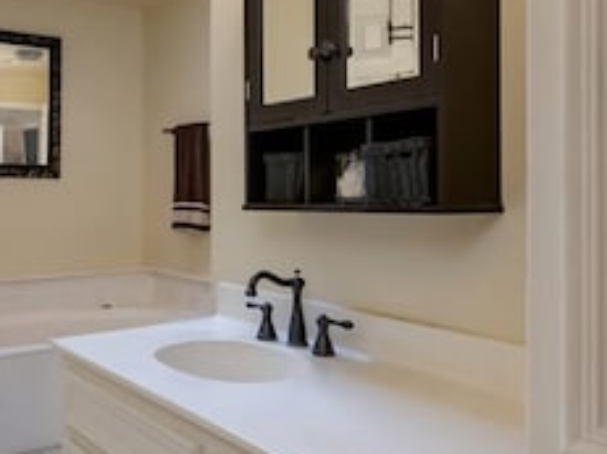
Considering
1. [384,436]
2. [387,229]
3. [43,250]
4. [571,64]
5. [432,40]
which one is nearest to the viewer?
[571,64]

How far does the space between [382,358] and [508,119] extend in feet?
2.01

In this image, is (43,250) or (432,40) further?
(43,250)

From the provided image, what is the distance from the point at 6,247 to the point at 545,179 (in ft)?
11.8

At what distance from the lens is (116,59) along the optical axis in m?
4.09

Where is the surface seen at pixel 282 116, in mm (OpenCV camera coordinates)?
(-69, -283, 1703)

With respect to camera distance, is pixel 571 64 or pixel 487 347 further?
pixel 487 347

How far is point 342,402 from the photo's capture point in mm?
1314

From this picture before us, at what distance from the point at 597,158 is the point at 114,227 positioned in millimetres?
3774

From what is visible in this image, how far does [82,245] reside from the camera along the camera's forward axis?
401cm

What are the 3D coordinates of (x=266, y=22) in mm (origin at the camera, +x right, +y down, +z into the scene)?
(-112, -545, 1760)

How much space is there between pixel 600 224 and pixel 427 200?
71 cm

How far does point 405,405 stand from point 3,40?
3.30 m

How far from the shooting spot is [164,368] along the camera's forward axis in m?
1.46

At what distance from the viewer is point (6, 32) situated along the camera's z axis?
361cm

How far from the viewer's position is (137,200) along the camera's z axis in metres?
4.25

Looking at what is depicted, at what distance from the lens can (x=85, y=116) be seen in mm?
3973

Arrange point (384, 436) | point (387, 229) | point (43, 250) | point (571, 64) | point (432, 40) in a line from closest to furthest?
point (571, 64) → point (384, 436) → point (432, 40) → point (387, 229) → point (43, 250)

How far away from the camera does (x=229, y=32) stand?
2.03 metres

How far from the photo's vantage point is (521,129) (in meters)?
1.41

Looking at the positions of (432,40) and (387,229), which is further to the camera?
(387,229)

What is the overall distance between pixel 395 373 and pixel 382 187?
0.41 meters

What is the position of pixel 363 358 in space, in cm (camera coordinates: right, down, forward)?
(13, 31, 166)
